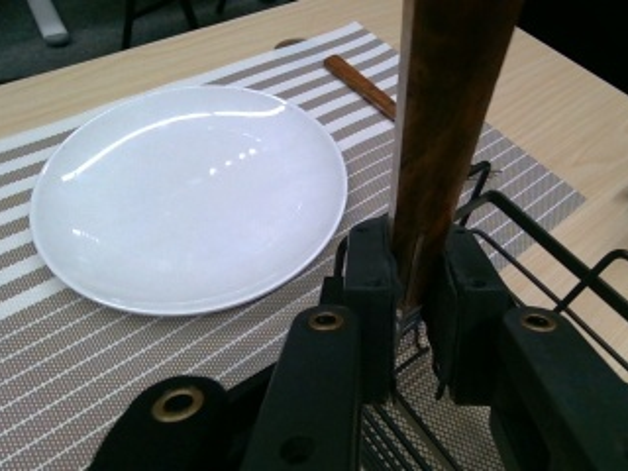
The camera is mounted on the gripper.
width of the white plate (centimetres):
19.6
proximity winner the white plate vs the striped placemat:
striped placemat
